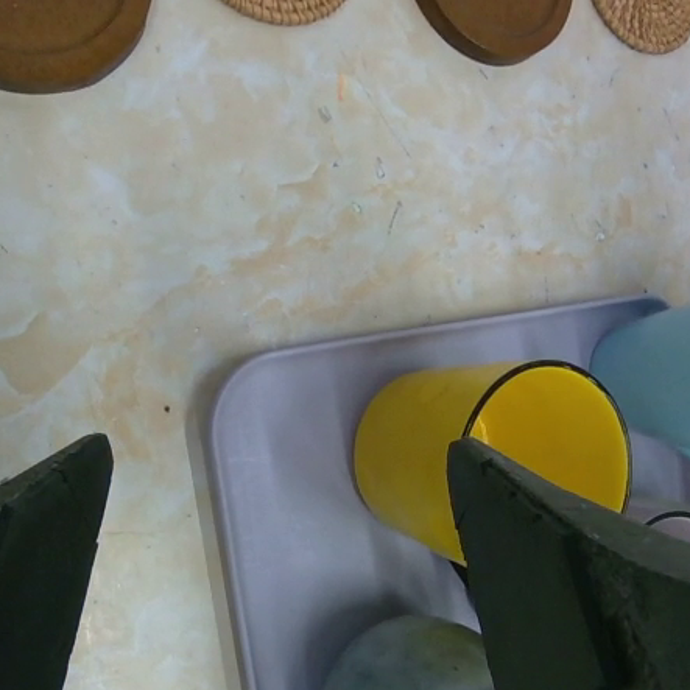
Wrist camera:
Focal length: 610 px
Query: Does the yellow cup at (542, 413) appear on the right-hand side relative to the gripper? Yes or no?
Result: Yes.
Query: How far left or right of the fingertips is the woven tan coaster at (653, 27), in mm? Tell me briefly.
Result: Looks like 232 millimetres to the right.
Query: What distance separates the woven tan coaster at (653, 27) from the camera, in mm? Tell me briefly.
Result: About 376 millimetres from the camera.
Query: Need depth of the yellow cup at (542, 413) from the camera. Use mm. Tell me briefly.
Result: Roughly 268 millimetres from the viewpoint.
